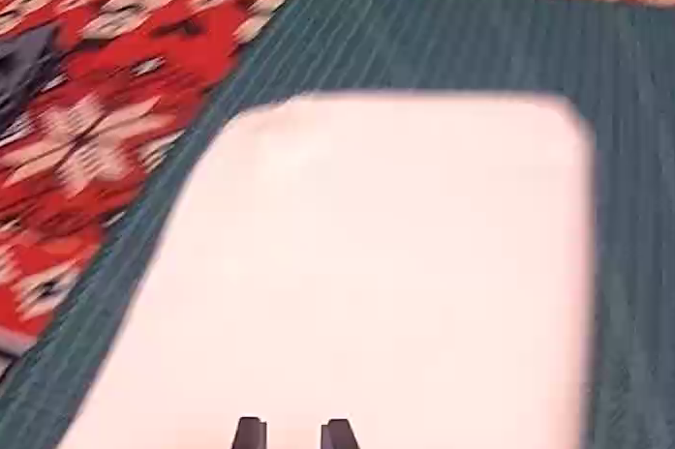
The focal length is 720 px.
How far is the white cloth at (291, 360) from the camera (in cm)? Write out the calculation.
True span ≈ 14.1 cm
Edge pixels: (108, 357), (586, 366)
Apparent span = √((586 - 108)² + (366 - 357)²) = 478 px
Depth = focal length × true span / apparent span = 720 × 14.1 / 478 = 21.2 cm
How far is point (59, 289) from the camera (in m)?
0.311
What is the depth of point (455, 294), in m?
0.206
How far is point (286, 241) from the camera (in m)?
0.233
